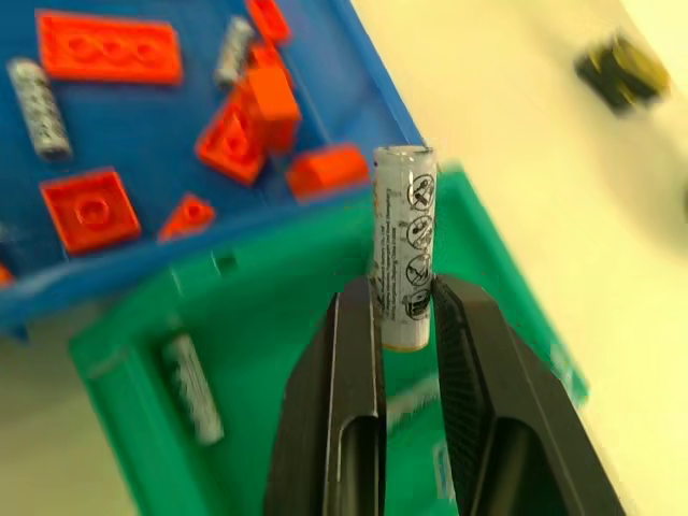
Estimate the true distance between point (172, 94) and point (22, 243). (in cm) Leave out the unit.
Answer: 10.2
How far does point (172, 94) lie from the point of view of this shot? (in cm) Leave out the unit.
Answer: 21.8
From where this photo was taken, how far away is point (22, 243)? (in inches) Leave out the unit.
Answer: 6.6
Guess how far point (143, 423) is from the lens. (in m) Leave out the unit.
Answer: 0.135
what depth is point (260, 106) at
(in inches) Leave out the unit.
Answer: 7.8
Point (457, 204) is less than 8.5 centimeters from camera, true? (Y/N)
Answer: N
